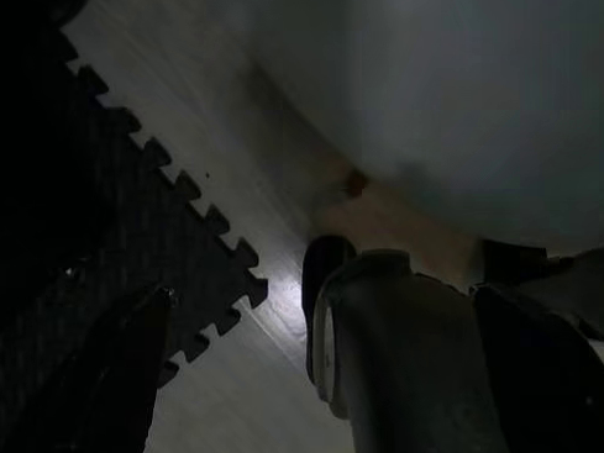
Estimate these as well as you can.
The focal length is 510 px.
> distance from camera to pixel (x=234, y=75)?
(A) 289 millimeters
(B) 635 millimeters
B
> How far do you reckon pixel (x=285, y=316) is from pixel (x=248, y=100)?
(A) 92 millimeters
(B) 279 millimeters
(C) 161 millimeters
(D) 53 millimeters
B
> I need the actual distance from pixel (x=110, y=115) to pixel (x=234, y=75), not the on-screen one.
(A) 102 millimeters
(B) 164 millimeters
B
